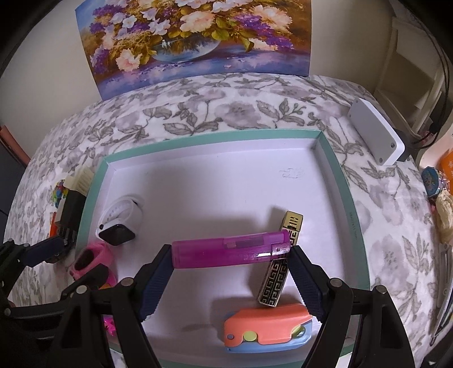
The white watch at (118, 226) is fixed in place; which horizontal direction should the translucent purple plastic lighter at (265, 247) be shifted to reach it?
(A) left
(B) right
(A) left
Which direction, right or left, gets the white watch at (118, 226) over to the patterned gold lighter at (271, 289)?
(A) left
(B) right
(B) right
I need to know whether the translucent purple plastic lighter at (265, 247) is narrow enough for fingers that open to 1.4 inches. Is it?
(A) No
(B) Yes
(B) Yes
To put the patterned gold lighter at (271, 289) at the white watch at (118, 226), which way in the frame must it move? Select up or down.
(A) down
(B) up
(B) up
